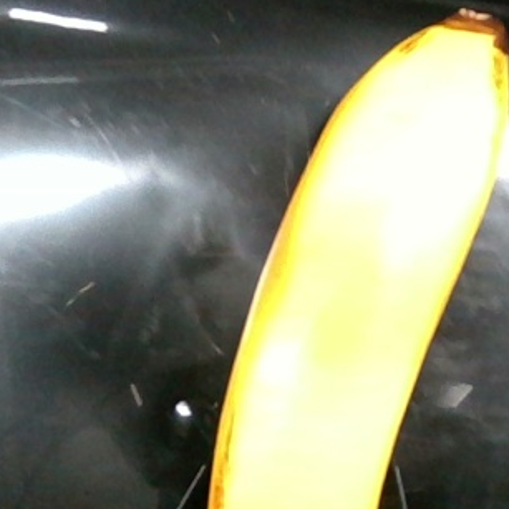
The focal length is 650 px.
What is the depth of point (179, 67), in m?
0.150
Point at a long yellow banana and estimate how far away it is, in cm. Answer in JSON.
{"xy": [387, 208], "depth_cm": 11.1}
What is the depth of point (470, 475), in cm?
15.6
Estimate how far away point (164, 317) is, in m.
0.154
